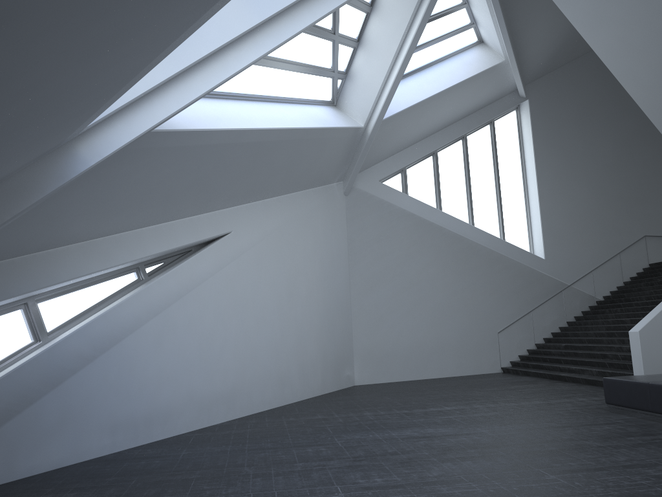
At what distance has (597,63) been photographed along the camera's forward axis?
74.2 ft

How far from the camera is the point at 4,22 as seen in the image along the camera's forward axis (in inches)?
66.7

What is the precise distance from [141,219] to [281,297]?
442 cm

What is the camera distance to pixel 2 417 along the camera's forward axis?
667 centimetres

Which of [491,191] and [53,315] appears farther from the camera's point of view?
[491,191]

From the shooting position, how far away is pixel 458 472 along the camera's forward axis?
20.0 feet

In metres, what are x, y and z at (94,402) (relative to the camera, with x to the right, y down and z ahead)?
(-3.25, 2.12, 7.87)

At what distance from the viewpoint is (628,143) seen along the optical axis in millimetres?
22624

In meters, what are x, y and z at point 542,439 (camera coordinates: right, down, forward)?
(2.81, 2.53, 7.60)

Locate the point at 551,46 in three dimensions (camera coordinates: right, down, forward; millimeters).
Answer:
(7573, -6928, 19723)

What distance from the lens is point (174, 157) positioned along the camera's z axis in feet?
29.4

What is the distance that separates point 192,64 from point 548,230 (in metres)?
16.0

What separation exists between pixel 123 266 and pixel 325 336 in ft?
22.3

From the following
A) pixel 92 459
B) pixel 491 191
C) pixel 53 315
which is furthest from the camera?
pixel 491 191

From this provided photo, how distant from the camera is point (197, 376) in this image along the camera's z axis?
9.97 meters

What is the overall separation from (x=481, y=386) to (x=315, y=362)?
431cm

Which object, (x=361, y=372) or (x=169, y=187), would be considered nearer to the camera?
(x=169, y=187)

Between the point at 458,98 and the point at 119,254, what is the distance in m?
12.7

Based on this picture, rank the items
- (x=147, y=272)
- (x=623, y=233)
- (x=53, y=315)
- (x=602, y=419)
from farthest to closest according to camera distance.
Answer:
(x=623, y=233) → (x=147, y=272) → (x=602, y=419) → (x=53, y=315)

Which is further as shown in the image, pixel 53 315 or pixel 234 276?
pixel 234 276

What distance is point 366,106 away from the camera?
15.1 m

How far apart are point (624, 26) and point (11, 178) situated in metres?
11.5

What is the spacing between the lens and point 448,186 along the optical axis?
19.6 meters
